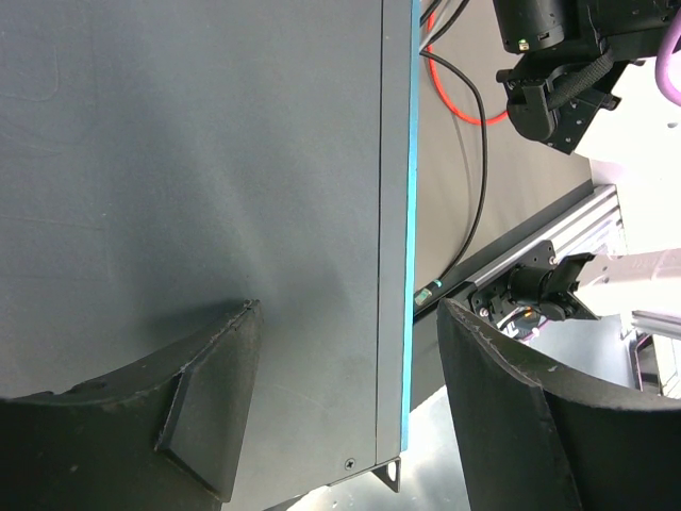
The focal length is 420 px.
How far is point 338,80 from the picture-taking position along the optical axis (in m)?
0.162

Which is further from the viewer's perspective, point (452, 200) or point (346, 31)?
point (452, 200)

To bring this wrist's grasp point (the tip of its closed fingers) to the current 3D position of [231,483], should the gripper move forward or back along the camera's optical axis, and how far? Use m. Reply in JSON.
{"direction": "back", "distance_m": 0.035}

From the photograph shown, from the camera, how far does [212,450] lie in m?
0.097

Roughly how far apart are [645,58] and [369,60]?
8.20 inches

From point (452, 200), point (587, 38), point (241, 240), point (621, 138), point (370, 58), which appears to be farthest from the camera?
point (452, 200)

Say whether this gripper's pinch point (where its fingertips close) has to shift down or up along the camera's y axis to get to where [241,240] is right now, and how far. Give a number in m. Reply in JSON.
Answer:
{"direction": "up", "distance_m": 0.025}

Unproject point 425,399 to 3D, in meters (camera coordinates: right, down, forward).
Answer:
(0.117, 0.211, 0.611)

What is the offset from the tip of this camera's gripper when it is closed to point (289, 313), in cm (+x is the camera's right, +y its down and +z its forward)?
(-2.3, 0.3, 1.3)

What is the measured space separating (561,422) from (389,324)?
127 mm

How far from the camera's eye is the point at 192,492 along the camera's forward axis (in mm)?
86

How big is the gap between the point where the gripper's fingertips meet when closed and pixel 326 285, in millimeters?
23

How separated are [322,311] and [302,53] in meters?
0.099

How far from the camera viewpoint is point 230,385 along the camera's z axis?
0.111 meters

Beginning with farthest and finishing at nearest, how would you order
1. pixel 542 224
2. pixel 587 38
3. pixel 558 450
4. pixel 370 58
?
pixel 542 224
pixel 587 38
pixel 370 58
pixel 558 450

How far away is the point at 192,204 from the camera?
0.138 metres

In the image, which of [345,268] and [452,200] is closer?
[345,268]

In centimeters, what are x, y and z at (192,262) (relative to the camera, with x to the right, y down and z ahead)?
(-5.2, 0.2, 14.0)

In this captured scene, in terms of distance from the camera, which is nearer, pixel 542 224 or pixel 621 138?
pixel 621 138

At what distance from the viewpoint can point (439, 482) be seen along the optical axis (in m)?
0.648

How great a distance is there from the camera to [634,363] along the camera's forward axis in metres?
0.889

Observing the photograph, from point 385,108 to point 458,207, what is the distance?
0.458 m

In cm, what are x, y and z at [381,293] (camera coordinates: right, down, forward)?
(1.6, 1.6, 18.5)

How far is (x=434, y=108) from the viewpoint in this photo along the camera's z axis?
22.32 inches

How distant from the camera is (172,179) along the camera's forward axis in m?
0.133

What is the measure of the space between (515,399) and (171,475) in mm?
67

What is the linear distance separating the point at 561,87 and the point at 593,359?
696mm
